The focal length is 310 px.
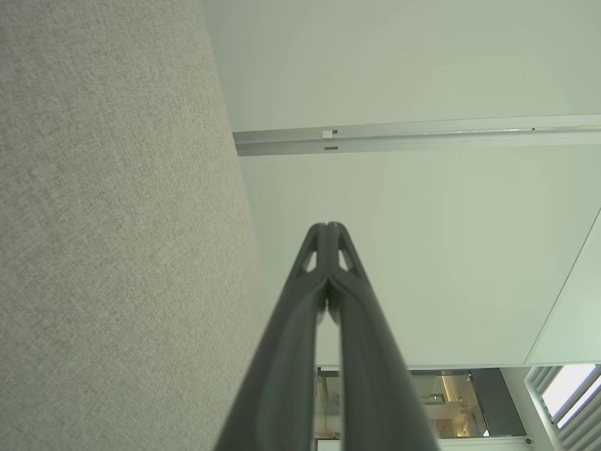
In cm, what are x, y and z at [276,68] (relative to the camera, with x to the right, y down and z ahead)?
(-5.1, -34.0, 65.0)

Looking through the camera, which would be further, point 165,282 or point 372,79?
point 372,79

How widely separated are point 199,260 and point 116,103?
15.3cm

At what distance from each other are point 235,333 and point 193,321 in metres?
0.107

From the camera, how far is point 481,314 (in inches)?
41.55

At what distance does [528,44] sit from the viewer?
1.857 feet

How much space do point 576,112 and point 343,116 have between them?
20.84 inches

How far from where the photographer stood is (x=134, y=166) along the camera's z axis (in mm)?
212

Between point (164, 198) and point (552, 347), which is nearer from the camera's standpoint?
point (164, 198)

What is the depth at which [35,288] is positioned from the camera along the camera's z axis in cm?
14.9

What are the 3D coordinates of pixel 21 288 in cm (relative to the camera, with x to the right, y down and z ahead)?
(-12.7, 2.9, 14.2)

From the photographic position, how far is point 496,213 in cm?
81.2

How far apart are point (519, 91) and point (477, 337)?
0.906 m

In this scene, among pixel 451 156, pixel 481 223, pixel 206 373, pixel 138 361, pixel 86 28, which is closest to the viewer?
pixel 86 28

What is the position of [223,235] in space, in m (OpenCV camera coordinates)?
(-0.087, 0.011, 0.357)

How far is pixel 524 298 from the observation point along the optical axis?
0.996 meters

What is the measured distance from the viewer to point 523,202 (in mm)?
786

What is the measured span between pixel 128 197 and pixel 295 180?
62.9 cm

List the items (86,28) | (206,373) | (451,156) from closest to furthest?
(86,28) → (206,373) → (451,156)

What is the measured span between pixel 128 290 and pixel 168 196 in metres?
0.079

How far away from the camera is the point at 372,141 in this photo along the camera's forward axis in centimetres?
72.5

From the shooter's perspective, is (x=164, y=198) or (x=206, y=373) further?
(x=206, y=373)

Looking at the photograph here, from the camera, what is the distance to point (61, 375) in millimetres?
162
